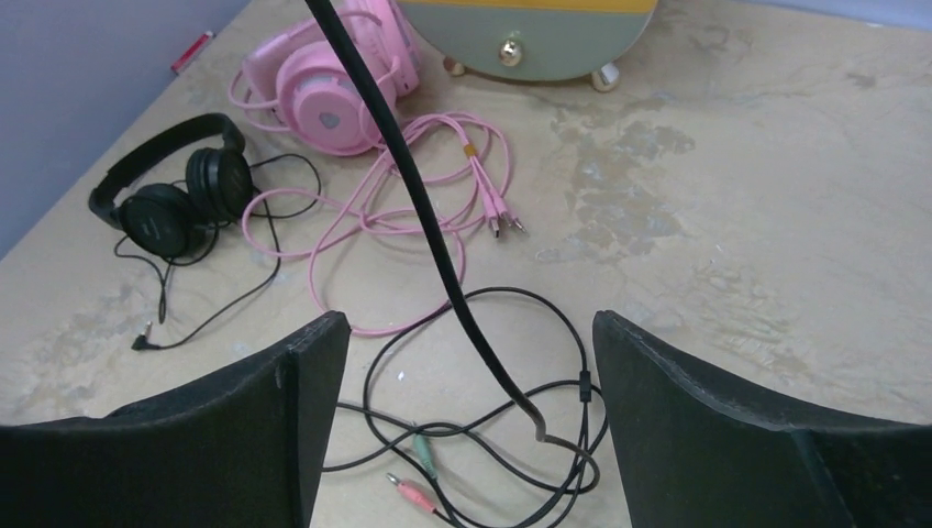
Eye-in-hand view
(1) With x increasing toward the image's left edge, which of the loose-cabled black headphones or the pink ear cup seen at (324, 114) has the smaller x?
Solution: The pink ear cup
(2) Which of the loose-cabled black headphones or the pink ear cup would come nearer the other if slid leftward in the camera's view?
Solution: The pink ear cup
